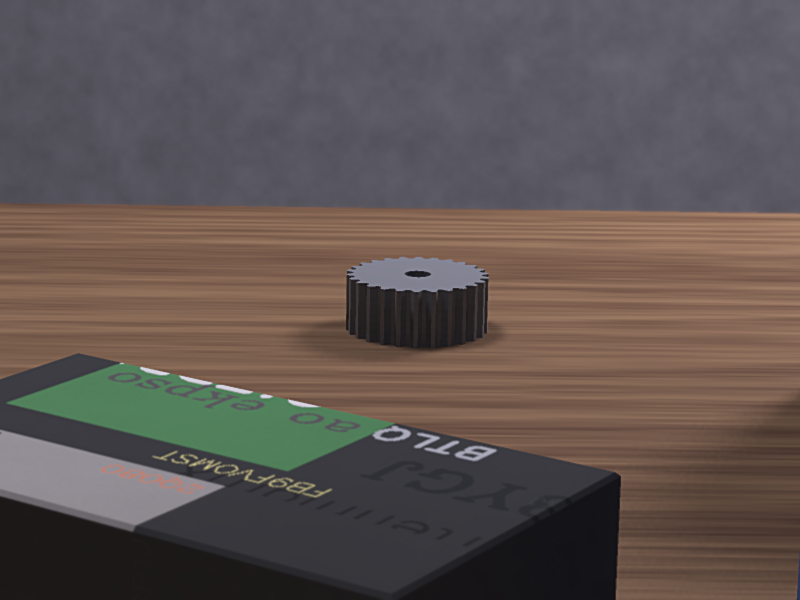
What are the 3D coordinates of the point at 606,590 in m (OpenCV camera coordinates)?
(0.035, 0.049, 0.397)

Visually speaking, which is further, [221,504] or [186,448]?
[186,448]

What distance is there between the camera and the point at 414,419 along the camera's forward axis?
2.209 feet

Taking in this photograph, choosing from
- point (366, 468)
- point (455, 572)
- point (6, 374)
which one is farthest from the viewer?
point (6, 374)

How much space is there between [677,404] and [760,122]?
2.842m

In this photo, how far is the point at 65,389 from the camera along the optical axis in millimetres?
434

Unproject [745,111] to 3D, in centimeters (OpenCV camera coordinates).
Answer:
(50.9, -27.8, 348.5)

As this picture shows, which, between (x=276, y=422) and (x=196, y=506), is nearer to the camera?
(x=196, y=506)

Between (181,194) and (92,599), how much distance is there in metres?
3.420

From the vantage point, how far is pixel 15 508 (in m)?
0.379

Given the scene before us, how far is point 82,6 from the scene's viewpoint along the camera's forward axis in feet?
12.280

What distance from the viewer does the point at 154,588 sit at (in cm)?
36.5

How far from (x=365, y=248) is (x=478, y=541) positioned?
1.685 ft

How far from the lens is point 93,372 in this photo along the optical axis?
44.5 centimetres

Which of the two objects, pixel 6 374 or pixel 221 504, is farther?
pixel 6 374

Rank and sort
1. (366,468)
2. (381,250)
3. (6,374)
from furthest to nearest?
(381,250) > (6,374) > (366,468)

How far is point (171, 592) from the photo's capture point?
0.364 meters

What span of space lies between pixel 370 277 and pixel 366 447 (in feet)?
1.157

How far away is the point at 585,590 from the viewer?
39.0 cm

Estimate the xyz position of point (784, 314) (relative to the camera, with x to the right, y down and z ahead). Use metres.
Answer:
(0.129, 0.005, 0.792)

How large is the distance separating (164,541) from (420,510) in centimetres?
4.1

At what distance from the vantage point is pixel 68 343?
2.436ft

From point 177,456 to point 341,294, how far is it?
16.14 inches
